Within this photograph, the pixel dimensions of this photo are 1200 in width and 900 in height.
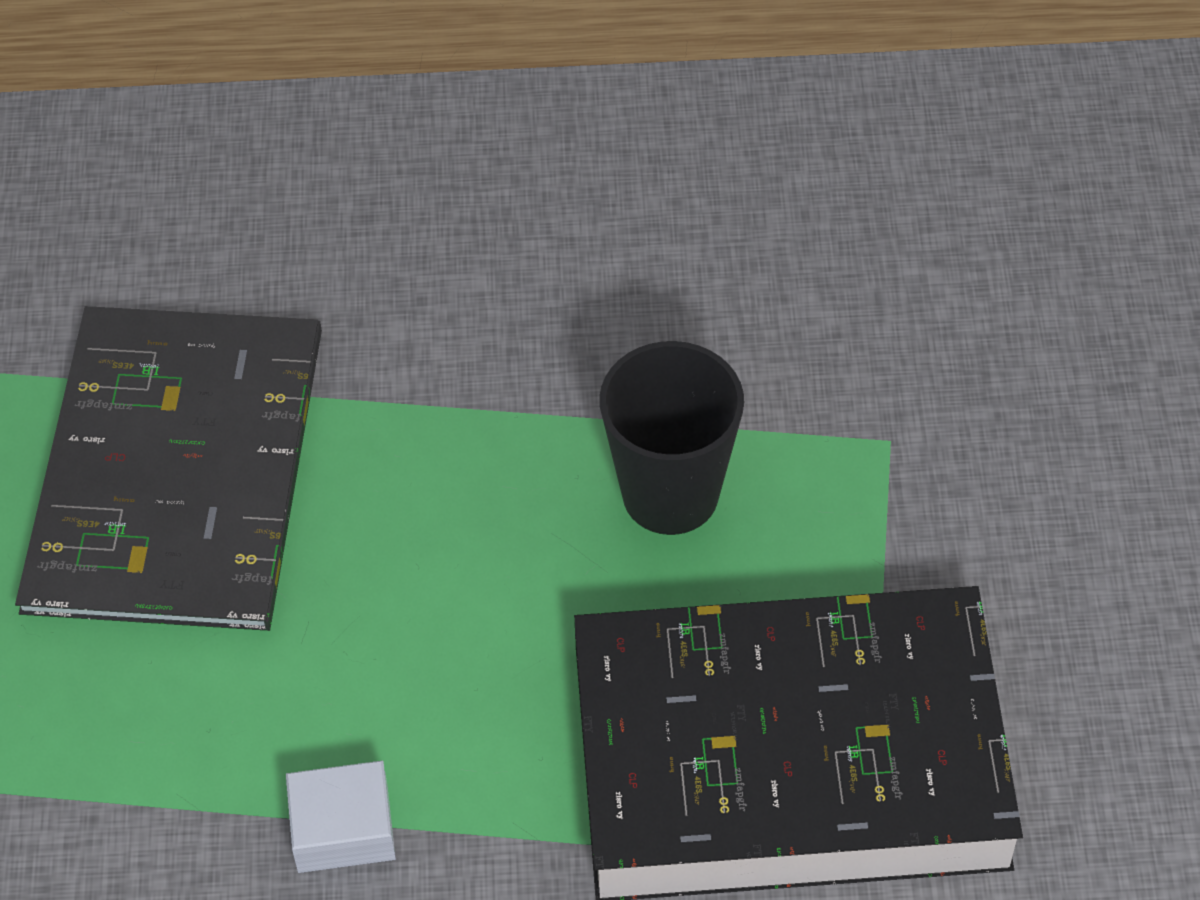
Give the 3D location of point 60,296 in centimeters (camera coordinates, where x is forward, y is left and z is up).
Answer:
(134.5, 27.0, 7.7)

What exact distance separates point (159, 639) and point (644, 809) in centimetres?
24.7

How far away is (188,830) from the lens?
1.181 m

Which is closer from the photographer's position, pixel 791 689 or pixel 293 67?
pixel 791 689

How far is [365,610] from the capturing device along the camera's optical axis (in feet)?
4.072

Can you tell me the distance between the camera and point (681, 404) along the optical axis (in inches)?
49.36

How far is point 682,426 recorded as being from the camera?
1.265m

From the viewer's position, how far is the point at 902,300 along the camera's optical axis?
52.59 inches

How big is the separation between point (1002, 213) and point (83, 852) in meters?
0.556

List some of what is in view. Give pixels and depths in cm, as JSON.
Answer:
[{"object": "book", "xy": [793, 744], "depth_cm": 116.2}, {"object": "block", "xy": [340, 816], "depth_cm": 115.5}]

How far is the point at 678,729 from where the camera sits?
1.167m

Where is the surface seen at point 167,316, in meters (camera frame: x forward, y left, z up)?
(1.325, 0.213, 0.066)

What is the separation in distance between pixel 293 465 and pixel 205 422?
50mm

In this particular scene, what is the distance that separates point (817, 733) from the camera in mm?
1165

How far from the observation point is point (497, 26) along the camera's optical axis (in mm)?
2638

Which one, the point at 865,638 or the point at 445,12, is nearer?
the point at 865,638

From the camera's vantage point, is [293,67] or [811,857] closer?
[811,857]

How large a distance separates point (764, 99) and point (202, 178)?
0.969 feet
